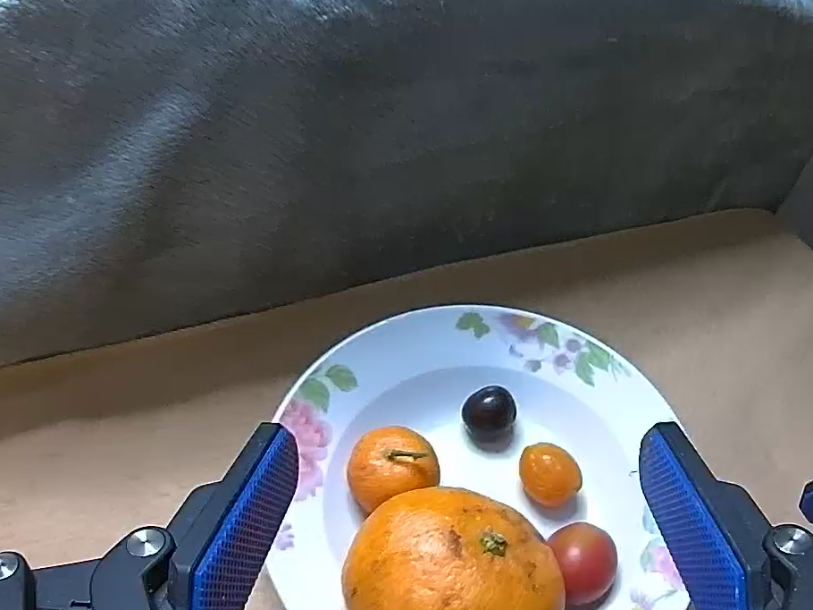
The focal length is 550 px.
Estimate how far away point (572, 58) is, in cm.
23.4
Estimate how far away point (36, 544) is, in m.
0.162
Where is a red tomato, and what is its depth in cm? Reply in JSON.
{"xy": [583, 563], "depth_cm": 18.0}
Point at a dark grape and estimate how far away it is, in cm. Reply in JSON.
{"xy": [490, 412], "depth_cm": 23.1}
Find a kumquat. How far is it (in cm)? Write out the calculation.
Pixel: (549, 475)
Edges: (519, 476), (582, 476)
Size in the image = 582 - 519 = 63 px
True size: about 2.6 cm
Distance = focal length * true size / size in the image = 550 * 2.6 / 63 = 22.7 cm
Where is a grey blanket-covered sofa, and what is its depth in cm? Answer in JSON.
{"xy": [302, 93], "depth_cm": 18.5}
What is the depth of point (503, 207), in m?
0.282
